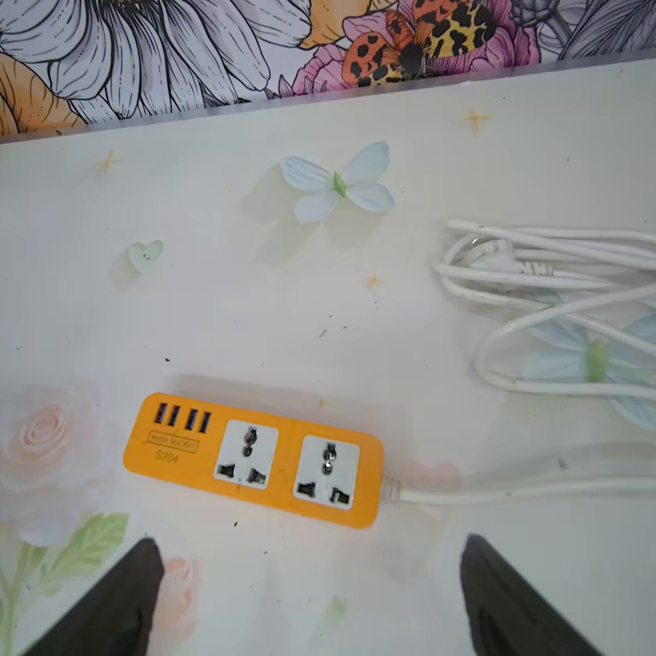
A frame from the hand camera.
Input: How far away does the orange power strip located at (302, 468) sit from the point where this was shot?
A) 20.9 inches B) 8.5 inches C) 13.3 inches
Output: B
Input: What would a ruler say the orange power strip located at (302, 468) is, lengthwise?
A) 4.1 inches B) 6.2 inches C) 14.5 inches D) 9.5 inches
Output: B
